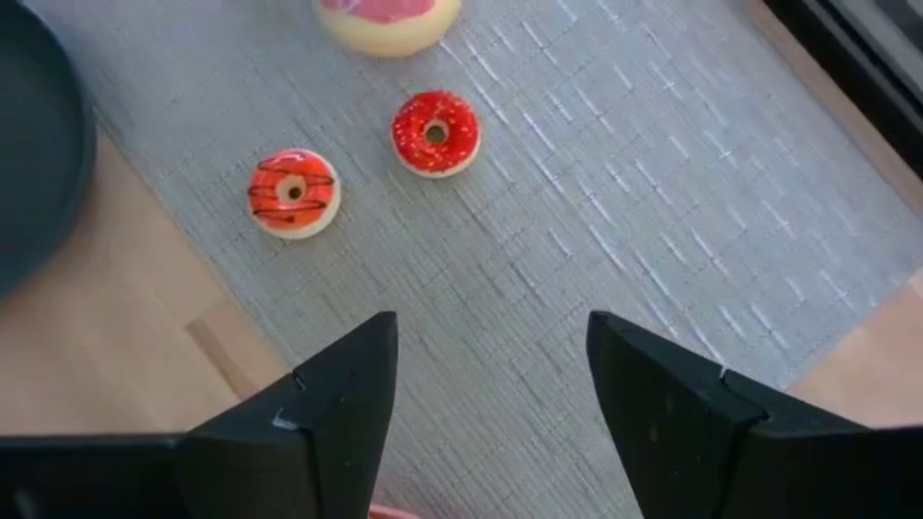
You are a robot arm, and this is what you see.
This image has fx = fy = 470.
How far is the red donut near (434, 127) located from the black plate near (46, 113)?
21.8 cm
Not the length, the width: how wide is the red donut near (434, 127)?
4.8 cm
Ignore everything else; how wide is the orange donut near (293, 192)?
4.7 cm
